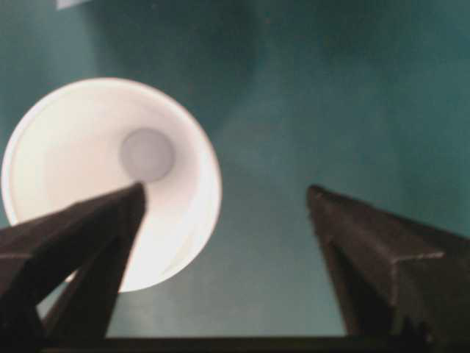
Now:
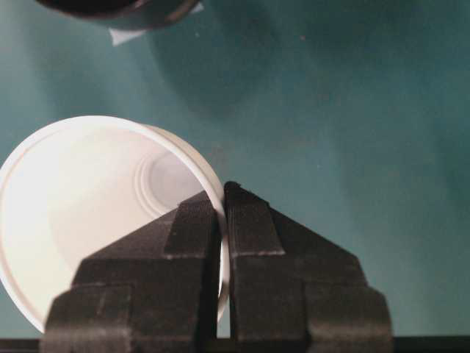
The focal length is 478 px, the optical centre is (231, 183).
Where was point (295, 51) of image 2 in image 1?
[261, 32]
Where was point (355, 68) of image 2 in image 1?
[322, 56]
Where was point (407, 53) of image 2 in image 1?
[376, 45]
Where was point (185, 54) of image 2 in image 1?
[141, 23]
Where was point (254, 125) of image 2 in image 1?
[211, 108]
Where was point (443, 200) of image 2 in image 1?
[399, 200]
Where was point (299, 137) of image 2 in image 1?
[258, 124]
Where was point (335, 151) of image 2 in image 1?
[295, 142]
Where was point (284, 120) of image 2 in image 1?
[244, 106]
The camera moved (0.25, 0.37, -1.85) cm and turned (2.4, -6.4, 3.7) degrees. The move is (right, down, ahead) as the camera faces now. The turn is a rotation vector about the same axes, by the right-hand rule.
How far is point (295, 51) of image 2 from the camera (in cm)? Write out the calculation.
Match in image 1: (261, 32)
Lens distortion: small
Without the rotation = (261, 32) rotated by (-2.4, 6.4, -3.7) degrees = (305, 49)
Parallax in x = 305 − 295 = 10 px
Pixels from centre = 305 − 231 = 74 px
Depth = (focal length × move right − pixels from centre × move ahead) ÷ parallax = (478 × 0.25 − 74 × (-1.85)) ÷ 10 = (119.5 − (-136.9)) ÷ 10 = 256.4 ÷ 10 = 25.6 cm
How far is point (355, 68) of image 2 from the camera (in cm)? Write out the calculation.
Match in image 1: (322, 56)
Lens distortion: small
Without the rotation = (322, 56) rotated by (-2.4, 6.4, -3.7) degrees = (369, 67)
Parallax in x = 369 − 355 = 14 px
Pixels from centre = 369 − 231 = 138 px
Depth = (focal length × move right − pixels from centre × move ahead) ÷ parallax = (478 × 0.25 − 138 × (-1.85)) ÷ 14 = (119.5 − (-255.3)) ÷ 14 = 374.8 ÷ 14 = 26.8 cm
